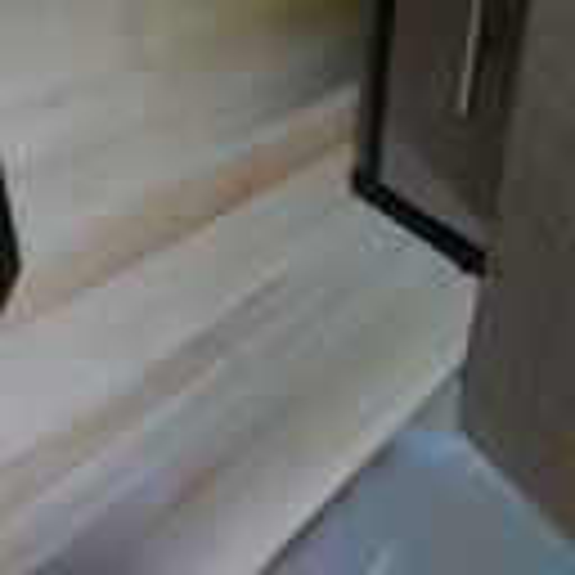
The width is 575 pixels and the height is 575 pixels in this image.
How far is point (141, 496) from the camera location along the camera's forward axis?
482mm

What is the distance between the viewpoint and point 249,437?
0.558 m

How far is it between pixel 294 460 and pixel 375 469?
199 millimetres

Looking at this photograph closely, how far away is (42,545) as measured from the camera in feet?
1.405

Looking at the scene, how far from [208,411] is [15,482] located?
6.46 inches

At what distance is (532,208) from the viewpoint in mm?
305

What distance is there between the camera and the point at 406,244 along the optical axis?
0.658 m

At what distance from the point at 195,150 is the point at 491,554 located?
0.574 m

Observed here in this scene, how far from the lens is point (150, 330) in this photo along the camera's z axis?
43.9 centimetres

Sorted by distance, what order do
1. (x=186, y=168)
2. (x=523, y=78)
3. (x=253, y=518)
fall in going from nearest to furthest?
1. (x=523, y=78)
2. (x=186, y=168)
3. (x=253, y=518)

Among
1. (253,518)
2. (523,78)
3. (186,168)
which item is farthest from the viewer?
(253,518)

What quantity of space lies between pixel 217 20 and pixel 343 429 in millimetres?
408

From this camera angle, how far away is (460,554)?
73.1 centimetres

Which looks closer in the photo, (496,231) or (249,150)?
(496,231)

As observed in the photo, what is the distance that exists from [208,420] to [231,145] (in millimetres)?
191

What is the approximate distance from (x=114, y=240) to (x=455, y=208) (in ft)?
1.012

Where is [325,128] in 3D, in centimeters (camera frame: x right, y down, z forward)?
(3.4, -10.9, 50.9)

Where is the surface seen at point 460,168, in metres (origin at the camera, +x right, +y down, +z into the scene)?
(0.157, -0.080, 0.508)

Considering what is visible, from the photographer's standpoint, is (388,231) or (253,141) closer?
(253,141)

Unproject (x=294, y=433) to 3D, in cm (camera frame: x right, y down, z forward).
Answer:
(0.7, 12.1, 60.8)

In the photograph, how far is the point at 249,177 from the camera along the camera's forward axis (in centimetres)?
46.3

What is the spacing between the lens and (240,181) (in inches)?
18.01
